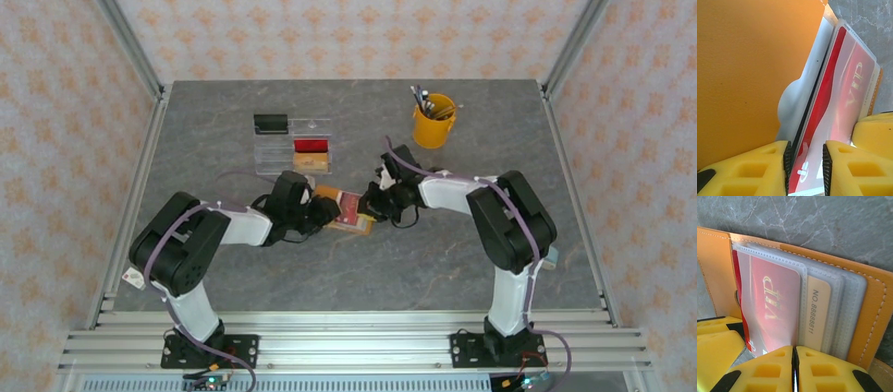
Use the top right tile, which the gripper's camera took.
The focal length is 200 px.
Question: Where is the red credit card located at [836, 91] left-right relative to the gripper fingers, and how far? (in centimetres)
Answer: Right: 1.6 centimetres.

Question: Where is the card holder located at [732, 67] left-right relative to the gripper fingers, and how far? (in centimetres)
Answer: Left: 2.6 centimetres.

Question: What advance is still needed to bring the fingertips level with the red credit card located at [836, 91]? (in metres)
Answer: Approx. 0.025 metres.

